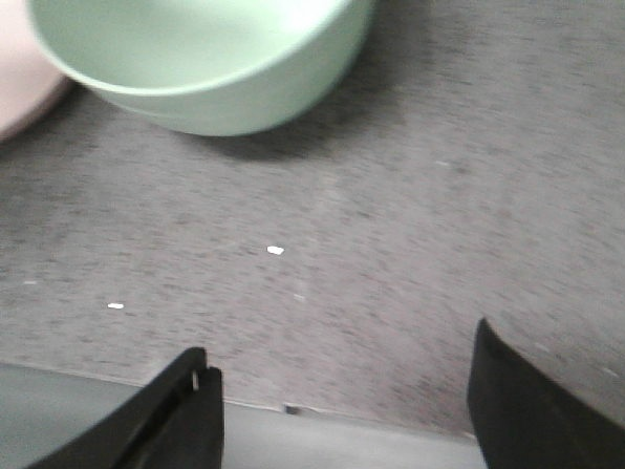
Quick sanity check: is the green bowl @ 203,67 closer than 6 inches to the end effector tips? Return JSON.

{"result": false}

